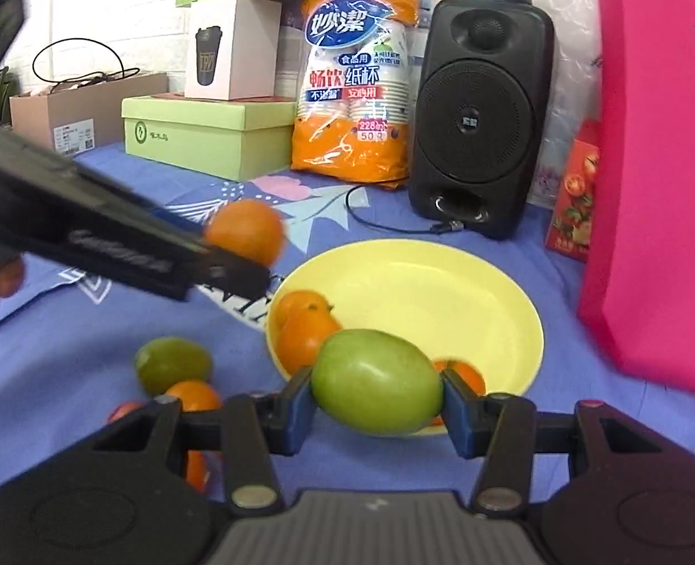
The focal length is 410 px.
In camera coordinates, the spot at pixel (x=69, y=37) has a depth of 81.4 cm.
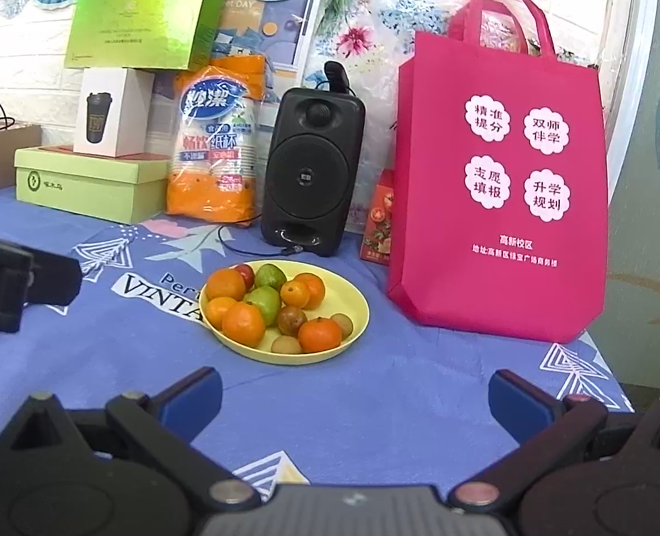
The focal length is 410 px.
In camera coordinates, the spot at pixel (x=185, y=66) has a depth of 55.9 cm.
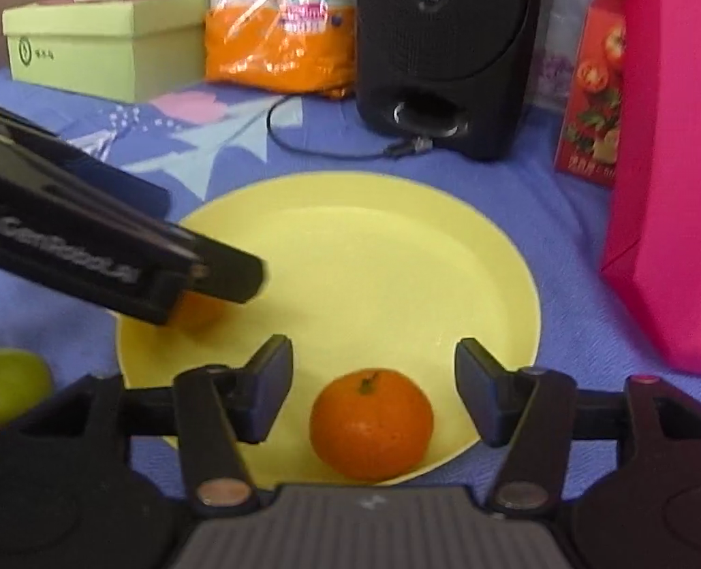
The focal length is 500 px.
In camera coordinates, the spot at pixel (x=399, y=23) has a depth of 29.7 cm.
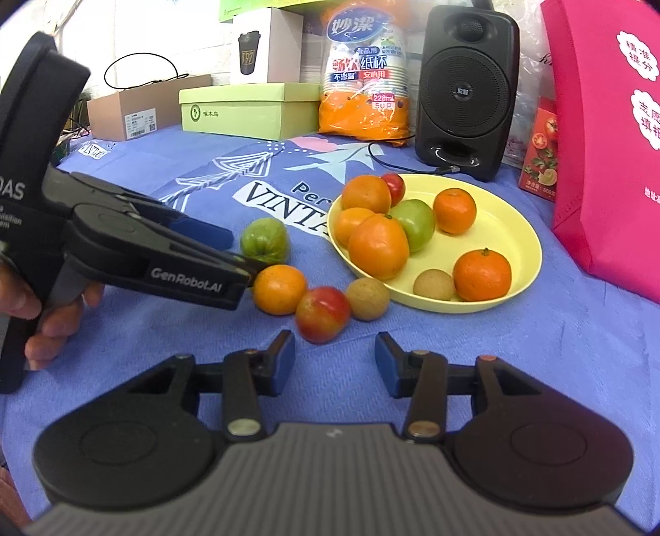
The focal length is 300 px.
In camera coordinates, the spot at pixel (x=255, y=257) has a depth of 20.4 cm.
